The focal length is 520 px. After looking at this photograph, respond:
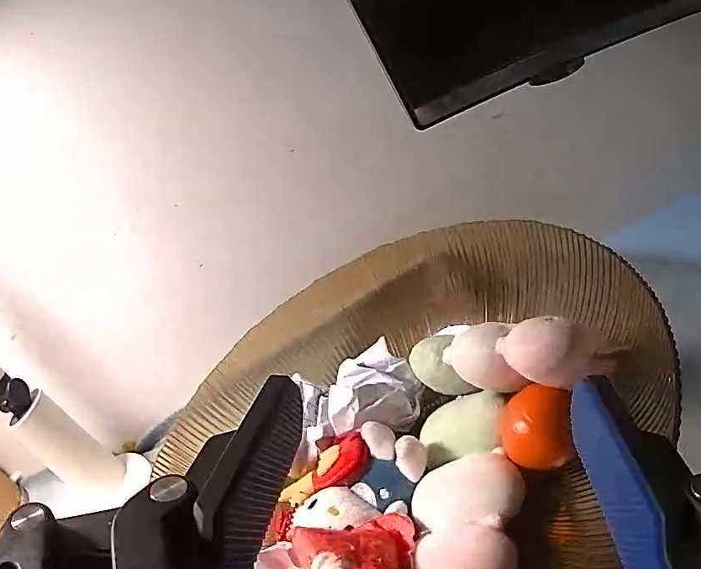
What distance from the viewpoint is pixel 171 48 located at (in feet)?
0.914

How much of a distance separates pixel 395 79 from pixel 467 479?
168 mm

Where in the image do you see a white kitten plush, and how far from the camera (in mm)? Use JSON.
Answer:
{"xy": [339, 509], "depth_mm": 227}

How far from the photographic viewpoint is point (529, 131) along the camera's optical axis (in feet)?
0.974

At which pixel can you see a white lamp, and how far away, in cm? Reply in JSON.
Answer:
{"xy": [41, 421], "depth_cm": 34.4}

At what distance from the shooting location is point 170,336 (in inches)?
15.23

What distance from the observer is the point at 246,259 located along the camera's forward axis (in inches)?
13.79

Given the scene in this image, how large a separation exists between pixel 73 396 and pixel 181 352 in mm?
140

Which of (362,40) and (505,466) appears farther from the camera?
(362,40)

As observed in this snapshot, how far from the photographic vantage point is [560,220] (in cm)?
32.7

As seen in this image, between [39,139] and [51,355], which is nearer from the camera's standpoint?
[39,139]

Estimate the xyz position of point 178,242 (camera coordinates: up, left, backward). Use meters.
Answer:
(0.027, 0.120, -0.346)

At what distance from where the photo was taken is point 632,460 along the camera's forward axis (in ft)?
0.252

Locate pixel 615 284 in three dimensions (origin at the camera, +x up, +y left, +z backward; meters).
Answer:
(-0.001, -0.111, -0.199)

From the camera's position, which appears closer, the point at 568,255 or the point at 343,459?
the point at 568,255

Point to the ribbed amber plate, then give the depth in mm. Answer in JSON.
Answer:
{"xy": [629, 295], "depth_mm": 188}

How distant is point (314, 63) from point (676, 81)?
232 mm

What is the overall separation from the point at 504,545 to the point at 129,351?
0.327m

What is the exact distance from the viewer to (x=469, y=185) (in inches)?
12.47

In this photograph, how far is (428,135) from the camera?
30.2 centimetres
